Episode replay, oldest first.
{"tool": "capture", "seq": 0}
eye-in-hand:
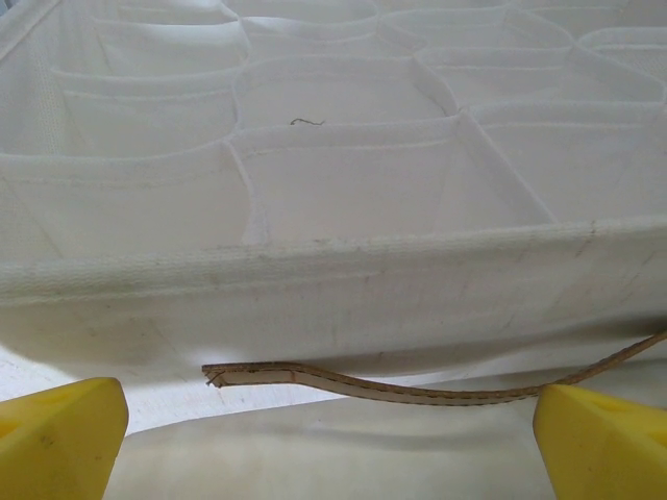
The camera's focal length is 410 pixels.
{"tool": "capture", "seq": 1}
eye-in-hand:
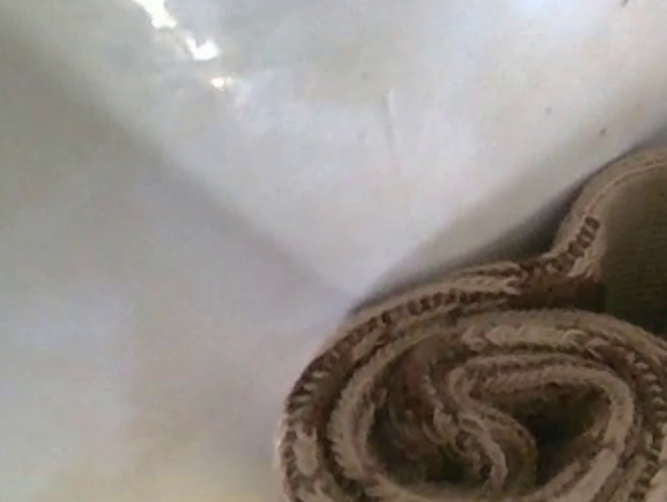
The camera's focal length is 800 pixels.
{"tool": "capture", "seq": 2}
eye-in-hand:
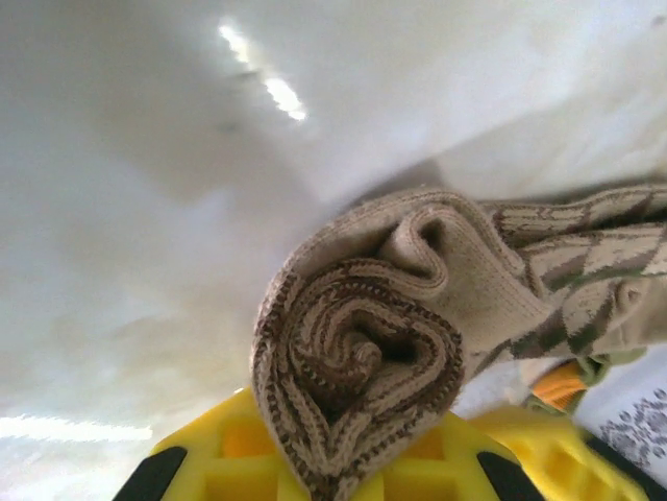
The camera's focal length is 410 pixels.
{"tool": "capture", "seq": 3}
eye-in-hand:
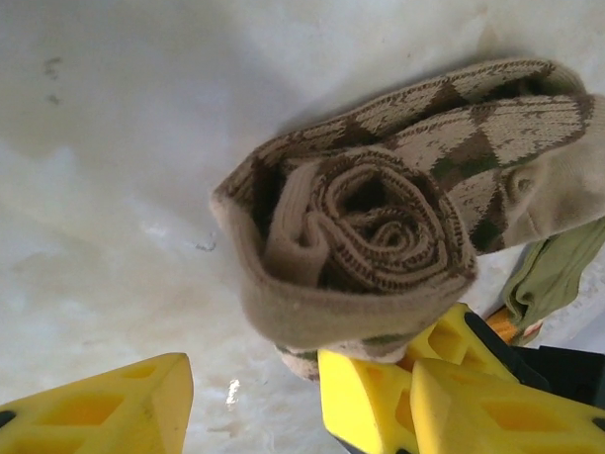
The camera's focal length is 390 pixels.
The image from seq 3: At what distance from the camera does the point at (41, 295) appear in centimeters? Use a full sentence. Judging by eye, the point at (41, 295) is 9.5 centimetres from the camera.
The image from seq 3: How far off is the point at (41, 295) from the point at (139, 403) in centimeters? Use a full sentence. The distance from the point at (139, 403) to the point at (41, 295) is 4.8 centimetres.
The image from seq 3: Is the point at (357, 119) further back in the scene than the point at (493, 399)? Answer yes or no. Yes.
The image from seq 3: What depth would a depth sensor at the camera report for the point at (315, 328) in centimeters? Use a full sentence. The picture puts the point at (315, 328) at a depth of 8.1 centimetres.
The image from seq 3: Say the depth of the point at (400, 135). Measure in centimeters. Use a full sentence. The point at (400, 135) appears at a camera distance of 10.7 centimetres.
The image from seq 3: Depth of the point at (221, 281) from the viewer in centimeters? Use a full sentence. Judging by eye, the point at (221, 281) is 12.4 centimetres from the camera.
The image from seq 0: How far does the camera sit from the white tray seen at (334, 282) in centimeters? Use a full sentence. From where the picture was taken, the white tray seen at (334, 282) is about 7.8 centimetres away.
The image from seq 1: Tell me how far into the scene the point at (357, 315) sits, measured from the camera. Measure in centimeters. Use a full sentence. The range from the camera to the point at (357, 315) is 7.7 centimetres.
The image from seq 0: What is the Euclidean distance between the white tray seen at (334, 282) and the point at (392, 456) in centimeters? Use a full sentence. The estimated distance from the point at (392, 456) to the white tray seen at (334, 282) is 10.3 centimetres.
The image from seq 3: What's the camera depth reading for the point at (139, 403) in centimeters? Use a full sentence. The camera sees the point at (139, 403) at a depth of 6.7 centimetres.
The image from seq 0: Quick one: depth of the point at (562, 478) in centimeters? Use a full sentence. Measured from the camera, the point at (562, 478) is 8.4 centimetres away.
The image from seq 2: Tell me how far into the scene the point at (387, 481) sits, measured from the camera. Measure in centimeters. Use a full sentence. In camera coordinates, the point at (387, 481) has a depth of 5.8 centimetres.
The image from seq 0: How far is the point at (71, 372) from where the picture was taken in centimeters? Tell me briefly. The point at (71, 372) is at a depth of 9.7 centimetres.
